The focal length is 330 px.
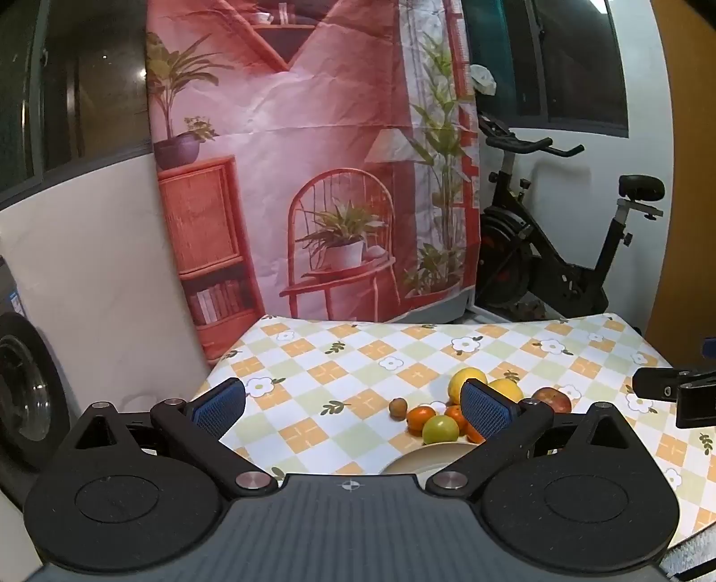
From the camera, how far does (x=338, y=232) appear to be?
108.0cm

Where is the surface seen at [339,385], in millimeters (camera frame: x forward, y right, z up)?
(557, -21, -139)

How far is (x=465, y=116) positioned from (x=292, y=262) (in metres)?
0.96

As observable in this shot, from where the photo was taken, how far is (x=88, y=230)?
87.7 cm

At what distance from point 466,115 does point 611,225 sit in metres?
0.75

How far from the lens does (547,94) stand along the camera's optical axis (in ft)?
4.25

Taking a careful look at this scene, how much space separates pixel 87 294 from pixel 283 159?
0.85m

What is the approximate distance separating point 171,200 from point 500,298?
147.5 centimetres

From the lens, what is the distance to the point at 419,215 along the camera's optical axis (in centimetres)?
124.6

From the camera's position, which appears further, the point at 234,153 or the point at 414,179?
the point at 414,179

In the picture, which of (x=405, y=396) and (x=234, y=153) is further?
(x=234, y=153)

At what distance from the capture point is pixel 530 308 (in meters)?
1.58

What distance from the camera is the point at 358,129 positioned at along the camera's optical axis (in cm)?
98.9

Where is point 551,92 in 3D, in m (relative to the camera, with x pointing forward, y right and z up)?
(1.273, 1.053, 1.110)

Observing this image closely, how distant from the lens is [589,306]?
1157 millimetres

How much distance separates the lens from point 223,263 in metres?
0.90

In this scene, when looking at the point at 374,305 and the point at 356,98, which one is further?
the point at 374,305

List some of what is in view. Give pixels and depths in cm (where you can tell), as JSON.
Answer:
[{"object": "dark wheel", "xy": [22, 388]}, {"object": "white wall", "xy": [102, 291], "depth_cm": 96.2}]
